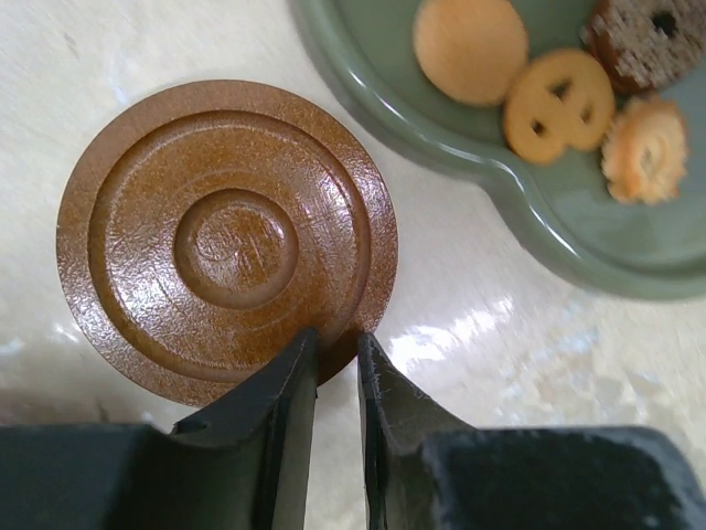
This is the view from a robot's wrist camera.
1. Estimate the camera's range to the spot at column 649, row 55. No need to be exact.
16 centimeters
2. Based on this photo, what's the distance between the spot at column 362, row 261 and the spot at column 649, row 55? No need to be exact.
13 centimeters
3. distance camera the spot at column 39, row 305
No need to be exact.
14 centimeters
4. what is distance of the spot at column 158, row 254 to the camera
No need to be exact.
14 centimeters
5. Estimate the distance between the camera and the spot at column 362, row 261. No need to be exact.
15 centimeters
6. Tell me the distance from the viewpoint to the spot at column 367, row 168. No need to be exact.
15 centimeters
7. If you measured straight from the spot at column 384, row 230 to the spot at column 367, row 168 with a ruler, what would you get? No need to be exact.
2 centimeters
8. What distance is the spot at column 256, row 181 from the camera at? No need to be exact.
14 centimeters
